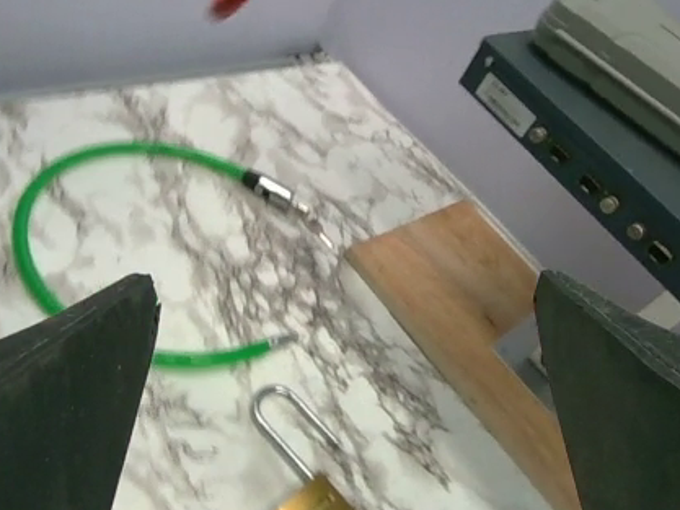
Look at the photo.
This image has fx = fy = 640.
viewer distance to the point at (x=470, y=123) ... 83.7 cm
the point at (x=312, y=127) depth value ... 82.6 cm
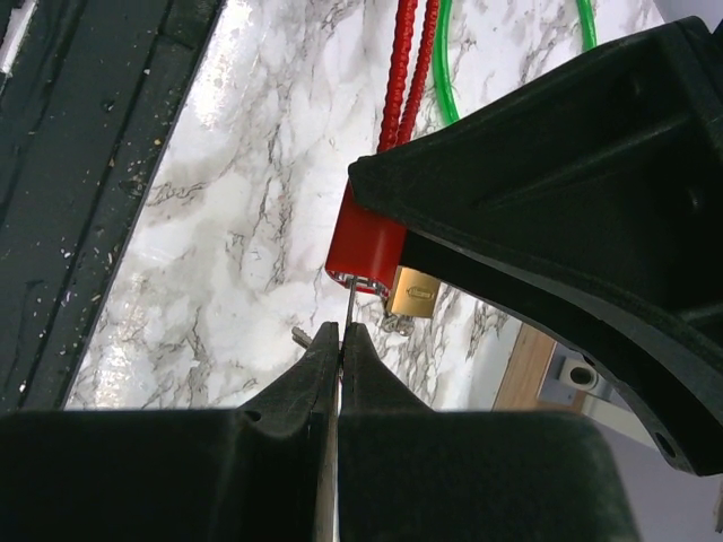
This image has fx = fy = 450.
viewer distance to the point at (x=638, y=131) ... 9.6 cm
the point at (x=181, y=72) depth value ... 29.9 cm
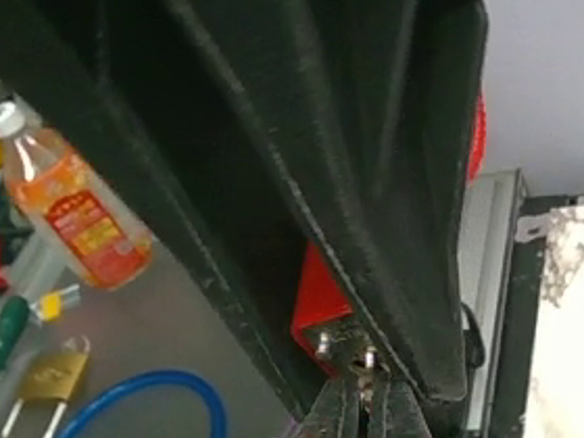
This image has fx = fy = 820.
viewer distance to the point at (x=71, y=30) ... 13.2 cm
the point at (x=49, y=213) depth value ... 80.5 cm
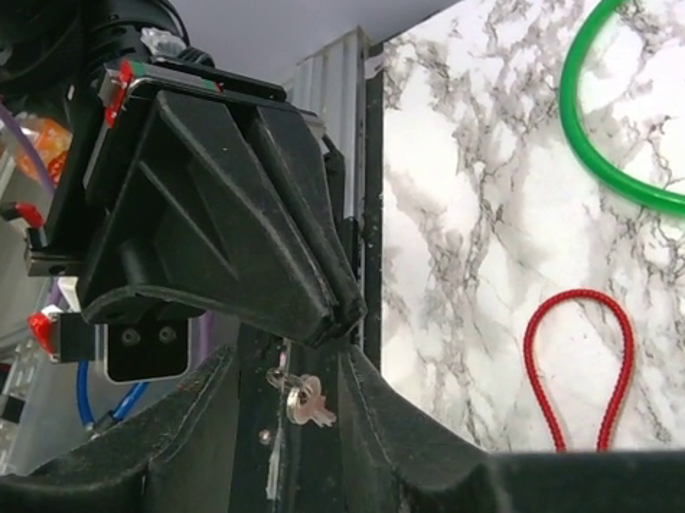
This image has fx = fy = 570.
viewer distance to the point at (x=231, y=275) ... 15.7 cm
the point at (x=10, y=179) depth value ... 218.9 cm
